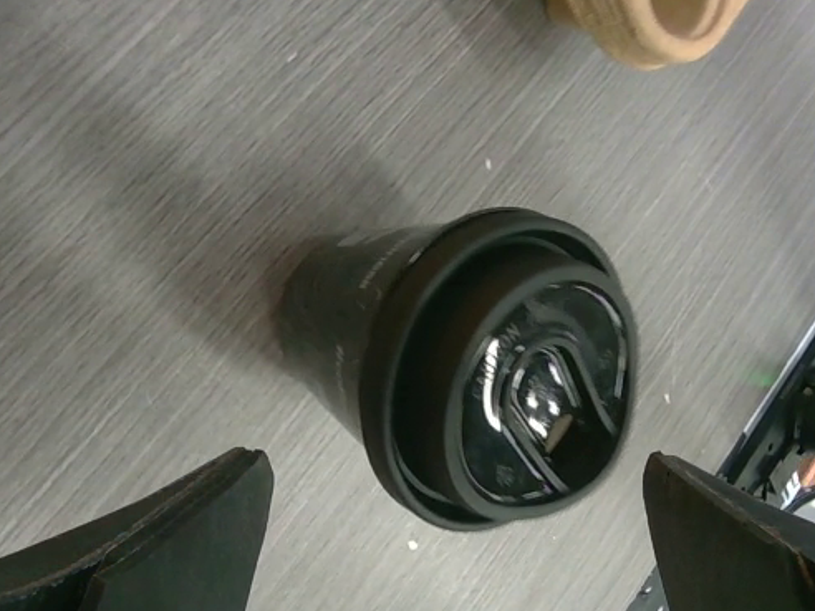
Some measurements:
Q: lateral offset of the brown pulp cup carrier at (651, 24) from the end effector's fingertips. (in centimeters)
right 6.8
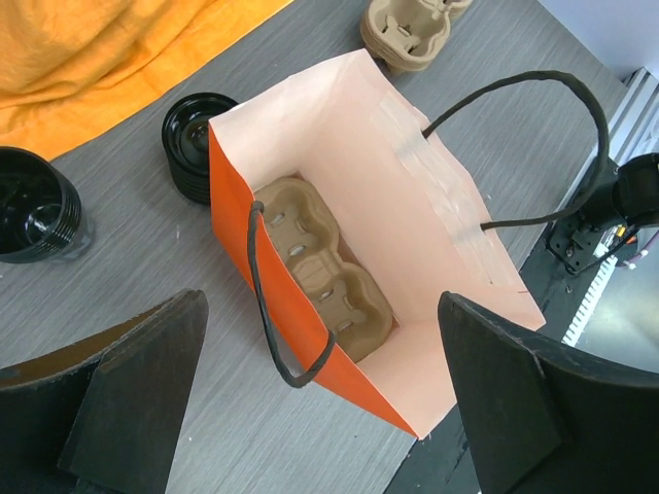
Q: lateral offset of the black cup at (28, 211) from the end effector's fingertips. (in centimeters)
left 28.3
